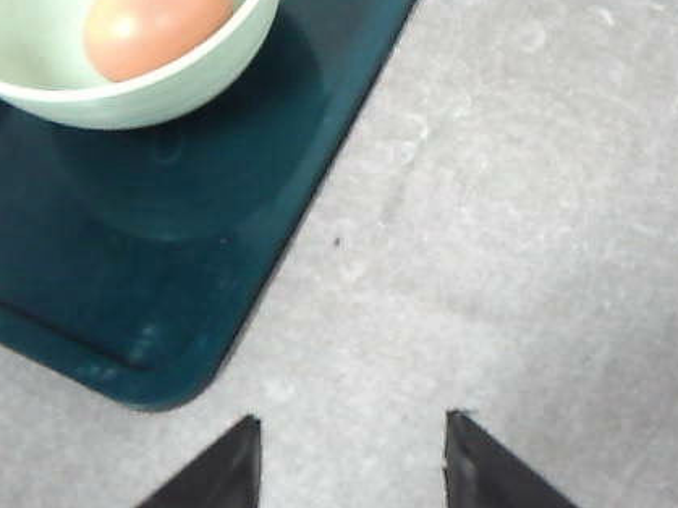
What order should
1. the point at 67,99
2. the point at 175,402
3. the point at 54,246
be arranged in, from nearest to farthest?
the point at 67,99, the point at 175,402, the point at 54,246

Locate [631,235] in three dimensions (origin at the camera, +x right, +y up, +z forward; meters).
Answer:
(0.107, 0.007, 0.265)

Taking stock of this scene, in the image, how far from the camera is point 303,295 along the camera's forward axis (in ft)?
0.889

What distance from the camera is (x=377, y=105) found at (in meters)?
0.297

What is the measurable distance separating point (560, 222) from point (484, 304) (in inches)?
1.69

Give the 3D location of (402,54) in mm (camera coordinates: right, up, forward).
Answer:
(26, 83, 305)

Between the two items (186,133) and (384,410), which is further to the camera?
(186,133)

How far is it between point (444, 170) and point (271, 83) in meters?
0.081

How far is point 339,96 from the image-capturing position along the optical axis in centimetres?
29.3

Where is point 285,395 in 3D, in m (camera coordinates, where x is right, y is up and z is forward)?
(-0.019, -0.050, 0.258)

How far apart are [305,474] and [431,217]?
0.342ft

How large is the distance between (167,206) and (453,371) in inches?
4.98

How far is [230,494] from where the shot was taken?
9.9cm

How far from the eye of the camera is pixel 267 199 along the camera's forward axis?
0.923ft

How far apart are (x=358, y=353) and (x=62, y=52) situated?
0.172 metres

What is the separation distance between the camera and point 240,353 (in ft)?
0.871

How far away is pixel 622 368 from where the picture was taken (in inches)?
9.79

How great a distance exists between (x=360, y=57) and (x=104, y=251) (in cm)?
12.7

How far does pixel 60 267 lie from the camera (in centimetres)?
28.1

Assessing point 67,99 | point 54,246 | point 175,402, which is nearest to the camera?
point 67,99

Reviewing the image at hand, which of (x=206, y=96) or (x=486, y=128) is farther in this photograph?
(x=486, y=128)

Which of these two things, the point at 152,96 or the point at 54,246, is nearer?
the point at 152,96

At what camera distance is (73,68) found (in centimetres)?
30.0
